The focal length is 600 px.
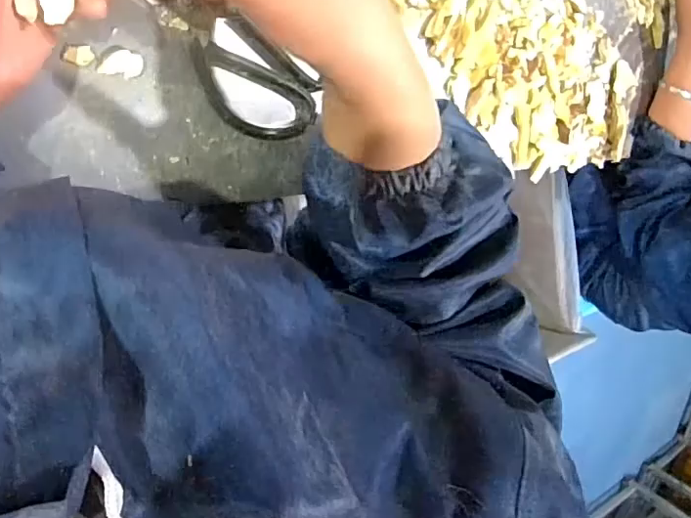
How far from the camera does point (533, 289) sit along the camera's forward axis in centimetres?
87.6

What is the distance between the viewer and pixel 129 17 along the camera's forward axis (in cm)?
32.3

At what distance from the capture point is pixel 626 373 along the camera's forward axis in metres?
2.604

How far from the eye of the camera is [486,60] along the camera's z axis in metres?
0.478

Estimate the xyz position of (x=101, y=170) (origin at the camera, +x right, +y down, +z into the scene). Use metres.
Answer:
(-0.149, -0.054, 0.346)

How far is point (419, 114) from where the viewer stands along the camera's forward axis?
0.945 ft

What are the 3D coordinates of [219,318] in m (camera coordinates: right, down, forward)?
(-0.042, 0.020, 0.197)

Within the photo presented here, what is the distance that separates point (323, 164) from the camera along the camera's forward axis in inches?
12.90

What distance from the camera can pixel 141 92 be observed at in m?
0.344

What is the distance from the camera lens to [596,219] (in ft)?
2.718

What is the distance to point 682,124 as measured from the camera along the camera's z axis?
2.098ft

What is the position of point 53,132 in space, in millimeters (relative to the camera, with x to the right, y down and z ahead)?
(-173, -74, 322)
